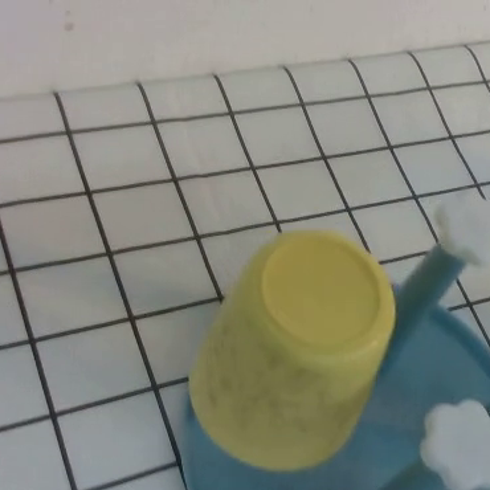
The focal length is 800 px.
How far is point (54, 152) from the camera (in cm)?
46.3
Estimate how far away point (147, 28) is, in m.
0.47
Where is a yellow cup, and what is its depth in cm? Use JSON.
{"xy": [281, 380], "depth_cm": 29.7}
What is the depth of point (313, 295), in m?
0.29
